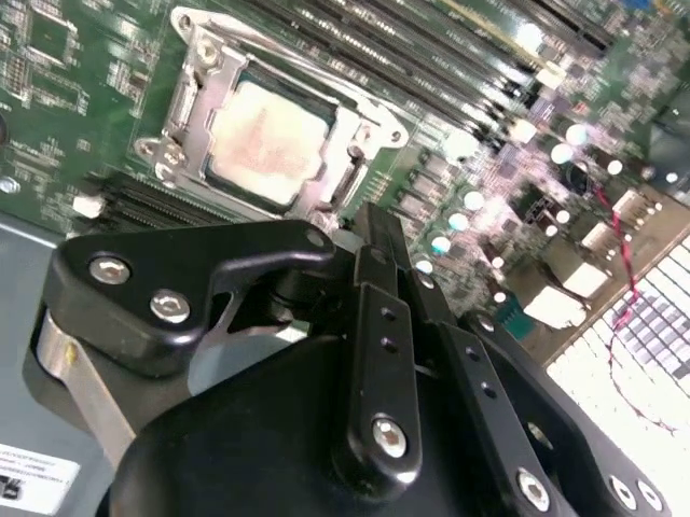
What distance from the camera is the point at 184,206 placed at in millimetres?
200

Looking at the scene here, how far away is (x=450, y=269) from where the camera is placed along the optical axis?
0.221m

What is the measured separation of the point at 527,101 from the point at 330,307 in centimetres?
11.6

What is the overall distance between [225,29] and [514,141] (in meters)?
0.121

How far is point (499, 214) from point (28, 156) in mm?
218

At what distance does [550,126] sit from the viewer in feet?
0.599

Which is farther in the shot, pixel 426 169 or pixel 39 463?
pixel 426 169

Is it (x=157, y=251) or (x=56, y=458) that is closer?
(x=157, y=251)

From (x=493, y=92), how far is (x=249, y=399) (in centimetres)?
15.8

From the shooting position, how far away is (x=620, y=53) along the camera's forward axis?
16.8 centimetres

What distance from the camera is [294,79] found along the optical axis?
0.556ft

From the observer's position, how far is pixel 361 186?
197mm

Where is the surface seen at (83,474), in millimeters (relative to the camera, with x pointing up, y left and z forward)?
(-71, 84, 137)

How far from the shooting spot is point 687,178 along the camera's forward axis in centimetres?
17.1

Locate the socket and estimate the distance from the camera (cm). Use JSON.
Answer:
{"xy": [355, 151], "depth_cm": 18.6}

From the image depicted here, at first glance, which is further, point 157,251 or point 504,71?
point 504,71

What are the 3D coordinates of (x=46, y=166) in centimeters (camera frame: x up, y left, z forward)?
(4.1, 13.4, 19.1)

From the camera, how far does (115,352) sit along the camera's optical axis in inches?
2.70
